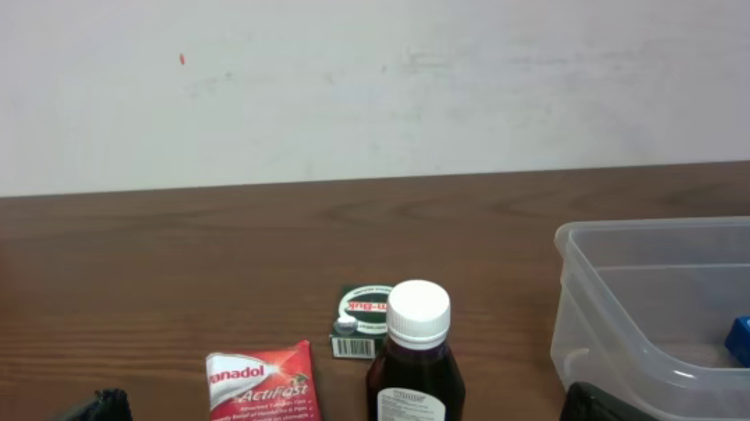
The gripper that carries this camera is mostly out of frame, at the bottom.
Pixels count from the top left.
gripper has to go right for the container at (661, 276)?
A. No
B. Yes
B
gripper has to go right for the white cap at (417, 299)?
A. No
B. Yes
B
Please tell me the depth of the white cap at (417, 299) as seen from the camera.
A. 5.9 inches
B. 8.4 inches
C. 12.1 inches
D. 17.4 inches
B
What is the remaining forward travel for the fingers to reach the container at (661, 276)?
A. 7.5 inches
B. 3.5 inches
A
